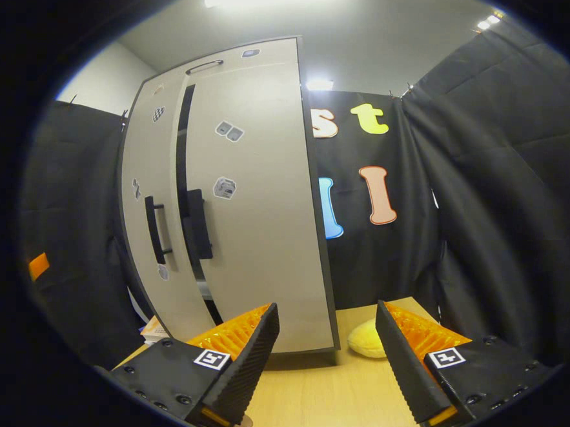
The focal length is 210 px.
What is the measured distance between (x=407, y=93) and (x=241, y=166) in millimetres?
1223

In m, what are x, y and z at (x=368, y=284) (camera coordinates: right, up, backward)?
(0.381, -0.380, -0.857)

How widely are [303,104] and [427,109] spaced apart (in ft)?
2.925

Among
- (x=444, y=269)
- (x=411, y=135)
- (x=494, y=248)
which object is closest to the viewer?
(x=494, y=248)

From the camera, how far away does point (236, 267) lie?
39.7cm

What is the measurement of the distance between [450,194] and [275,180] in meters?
0.854

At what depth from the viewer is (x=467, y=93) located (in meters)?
0.461

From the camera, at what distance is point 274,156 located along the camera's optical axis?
37.8 centimetres

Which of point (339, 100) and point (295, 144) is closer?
point (295, 144)

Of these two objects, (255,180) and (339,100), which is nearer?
(255,180)

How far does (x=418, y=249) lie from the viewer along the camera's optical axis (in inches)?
34.26

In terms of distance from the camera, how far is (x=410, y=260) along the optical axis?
0.872m

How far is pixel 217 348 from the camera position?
8.1 cm

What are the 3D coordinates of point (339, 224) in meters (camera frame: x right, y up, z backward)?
(0.234, -0.055, -0.860)

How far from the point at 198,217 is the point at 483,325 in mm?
1150

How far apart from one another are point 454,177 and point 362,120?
1.998 ft

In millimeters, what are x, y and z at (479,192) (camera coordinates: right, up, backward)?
(783, 109, -560)

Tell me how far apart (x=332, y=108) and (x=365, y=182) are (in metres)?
0.544

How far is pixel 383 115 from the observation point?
0.995 metres

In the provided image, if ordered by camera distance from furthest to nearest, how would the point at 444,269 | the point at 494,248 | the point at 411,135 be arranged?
the point at 411,135, the point at 444,269, the point at 494,248

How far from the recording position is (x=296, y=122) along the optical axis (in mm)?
375

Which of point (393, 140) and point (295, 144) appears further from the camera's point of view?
point (393, 140)

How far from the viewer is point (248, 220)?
0.388m
